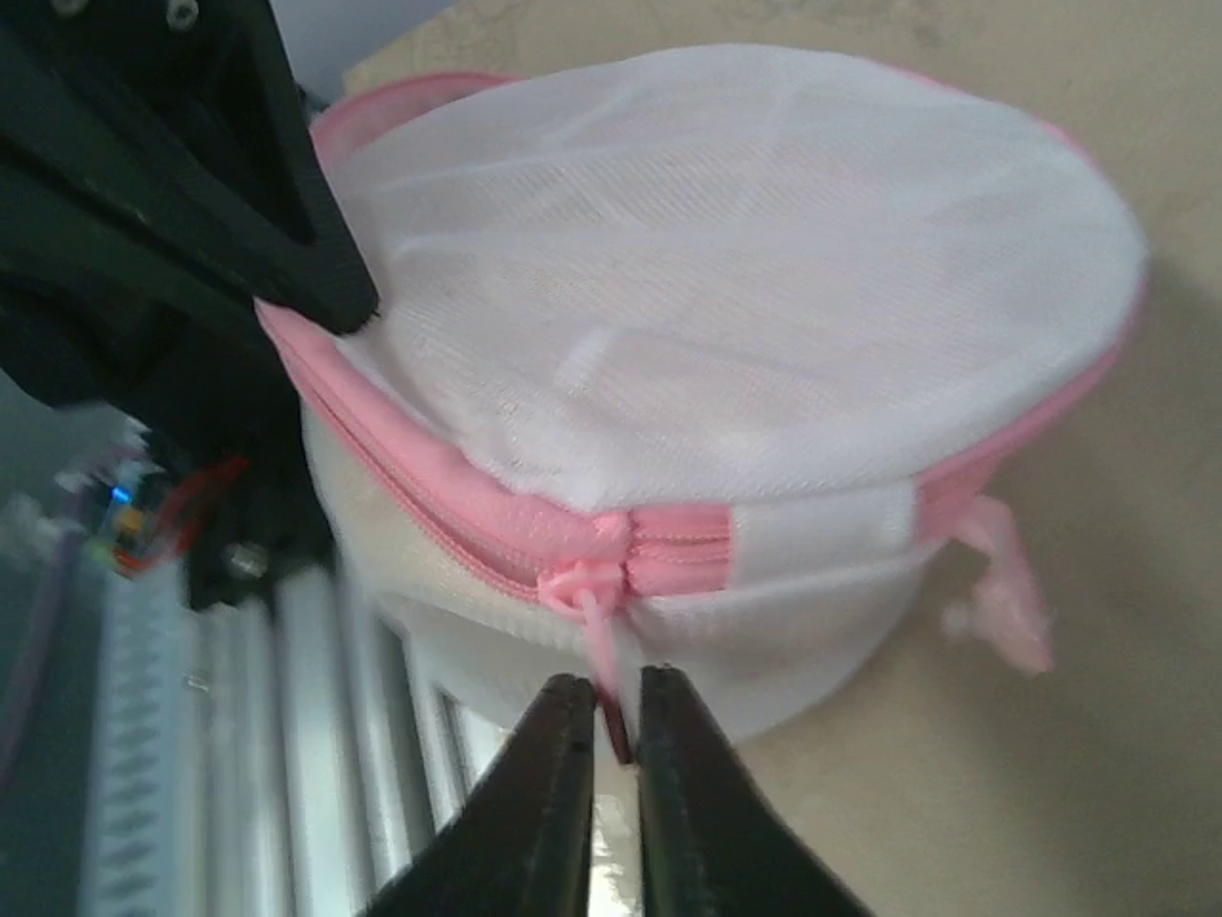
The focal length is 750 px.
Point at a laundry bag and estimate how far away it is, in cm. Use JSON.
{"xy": [732, 314], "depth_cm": 12.8}
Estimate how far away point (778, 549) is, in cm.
9.9
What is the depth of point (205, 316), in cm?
12.9
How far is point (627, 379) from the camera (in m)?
0.116
